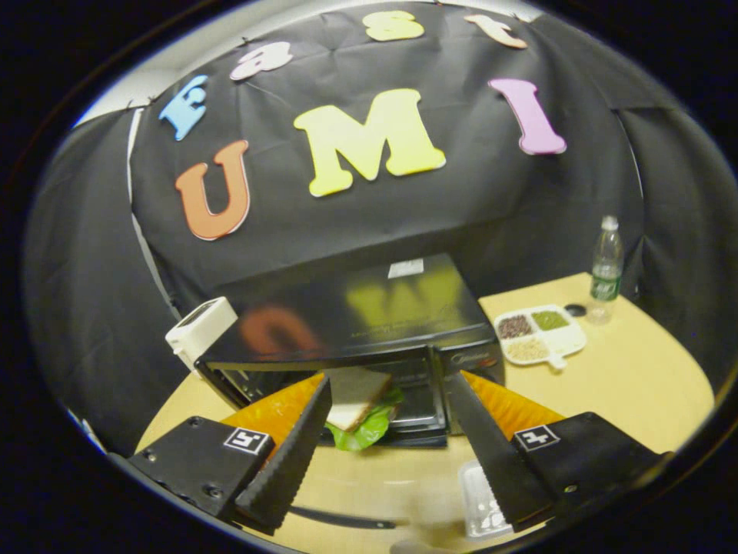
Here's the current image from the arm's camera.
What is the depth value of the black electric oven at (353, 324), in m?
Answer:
0.249 meters
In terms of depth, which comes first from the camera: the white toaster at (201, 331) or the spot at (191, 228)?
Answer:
The white toaster at (201, 331)
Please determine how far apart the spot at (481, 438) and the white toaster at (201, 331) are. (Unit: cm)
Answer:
61.8 centimeters
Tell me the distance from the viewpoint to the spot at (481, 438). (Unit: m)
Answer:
0.078 meters
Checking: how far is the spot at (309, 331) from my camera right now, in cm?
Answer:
25.8 centimeters
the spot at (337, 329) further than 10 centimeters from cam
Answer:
Yes
